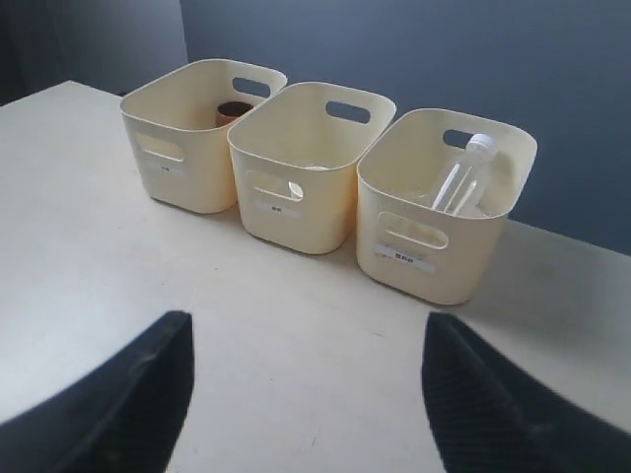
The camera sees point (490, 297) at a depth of 593 mm.
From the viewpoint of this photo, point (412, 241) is 535 mm away.
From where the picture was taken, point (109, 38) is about 1546 mm away.
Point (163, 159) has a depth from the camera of 673 mm.
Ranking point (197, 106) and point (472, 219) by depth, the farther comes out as point (197, 106).
